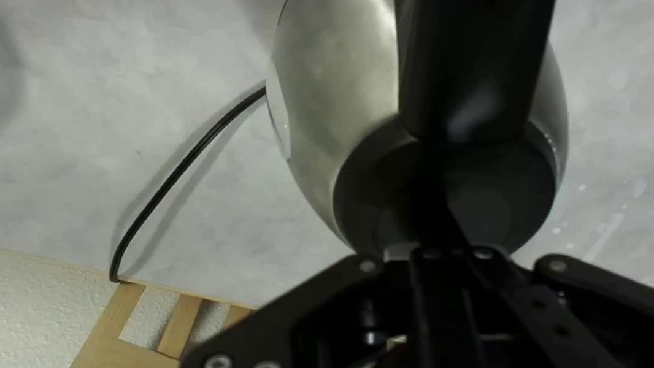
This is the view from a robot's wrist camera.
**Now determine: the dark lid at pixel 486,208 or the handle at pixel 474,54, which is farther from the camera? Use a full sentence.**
For the dark lid at pixel 486,208 versus the handle at pixel 474,54, the deeper object is the dark lid.

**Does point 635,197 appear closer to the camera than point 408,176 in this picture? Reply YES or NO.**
NO

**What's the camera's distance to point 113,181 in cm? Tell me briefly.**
The camera's distance to point 113,181 comes out to 42.6 cm.

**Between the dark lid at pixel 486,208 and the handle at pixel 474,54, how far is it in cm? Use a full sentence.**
The vector from the handle at pixel 474,54 to the dark lid at pixel 486,208 has a length of 5.8 cm.

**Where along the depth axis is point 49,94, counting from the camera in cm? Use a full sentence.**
By my estimate, point 49,94 is 38.1 cm from the camera.

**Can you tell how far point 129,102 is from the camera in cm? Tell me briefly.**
Along the camera's viewing axis, point 129,102 is 38.2 cm out.

